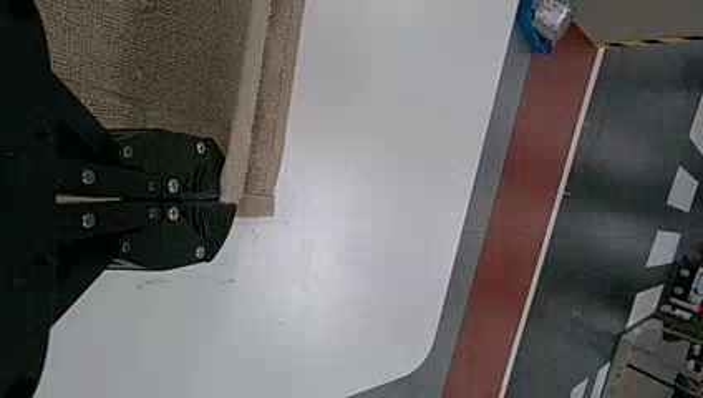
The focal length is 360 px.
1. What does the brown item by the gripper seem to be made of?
It seems to be made of a woven or terry fabric.
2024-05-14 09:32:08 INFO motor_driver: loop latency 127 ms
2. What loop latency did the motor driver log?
The motor driver logged a loop latency of 127 ms.
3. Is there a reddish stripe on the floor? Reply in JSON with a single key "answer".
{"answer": "yes"}
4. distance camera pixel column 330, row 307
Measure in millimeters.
316
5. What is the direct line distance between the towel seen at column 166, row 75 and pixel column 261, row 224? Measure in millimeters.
111
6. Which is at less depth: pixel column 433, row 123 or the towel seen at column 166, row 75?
towel seen at column 166, row 75
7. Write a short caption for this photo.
Black gripper at a folded brown cloth
